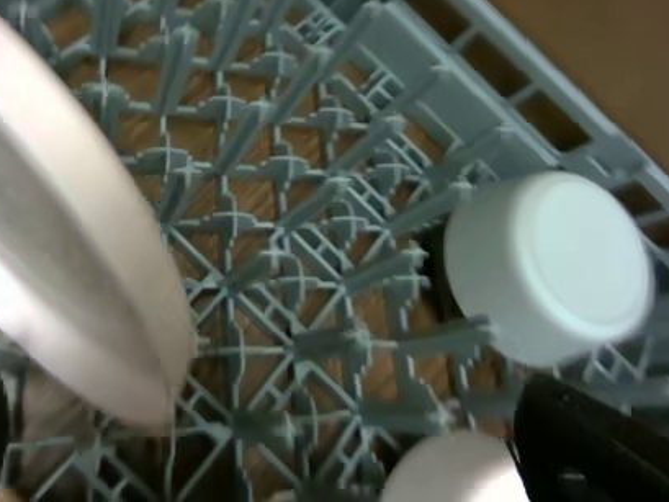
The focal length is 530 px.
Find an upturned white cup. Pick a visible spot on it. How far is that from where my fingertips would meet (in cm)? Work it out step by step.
Where the fingertips would meet: pixel (259, 400), depth ~ 9.5 cm
Upturned white cup: pixel (550, 264), depth ~ 28.0 cm
Ahead = object depth - fingertip depth = 28.0 - 9.5 = 18.5 cm
Right of the fingertips ~ 15.4 cm
Down from the fingertips ~ -0.4 cm
Straight-line distance = sqrt(ahead**2 + right**2 + down**2) = sqrt(18.5**2 + 15.4**2 + (-0.4)**2) = 24.1 cm
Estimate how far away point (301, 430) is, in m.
0.291
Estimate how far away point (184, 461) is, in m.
0.269
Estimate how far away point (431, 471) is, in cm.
25.2
